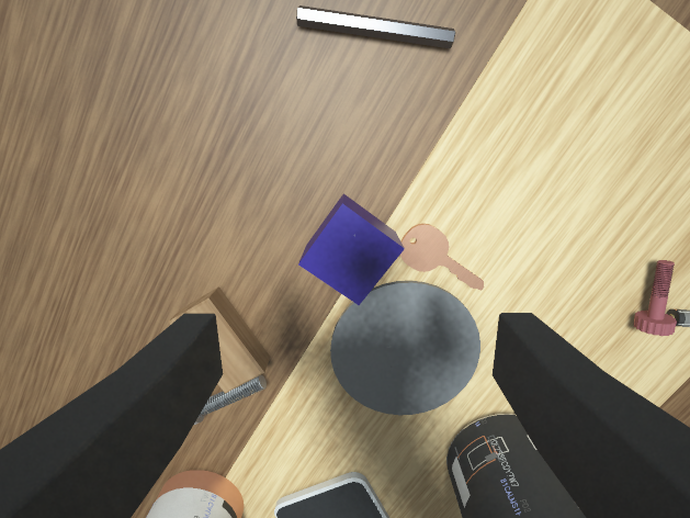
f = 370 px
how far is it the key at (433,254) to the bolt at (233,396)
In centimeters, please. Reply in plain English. Around 15.6 centimetres.
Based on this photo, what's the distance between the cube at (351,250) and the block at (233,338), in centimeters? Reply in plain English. Just about 9.2 centimetres.
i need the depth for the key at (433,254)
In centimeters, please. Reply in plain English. Approximately 21.9 centimetres.
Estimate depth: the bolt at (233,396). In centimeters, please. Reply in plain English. About 24.1 centimetres.
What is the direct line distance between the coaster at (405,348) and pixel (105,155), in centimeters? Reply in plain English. Looks like 20.9 centimetres.
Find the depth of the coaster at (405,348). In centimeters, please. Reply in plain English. The camera is 23.8 centimetres from the coaster at (405,348).
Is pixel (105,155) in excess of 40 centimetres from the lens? no
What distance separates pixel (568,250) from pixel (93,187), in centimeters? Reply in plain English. Roughly 27.9 centimetres in a straight line.
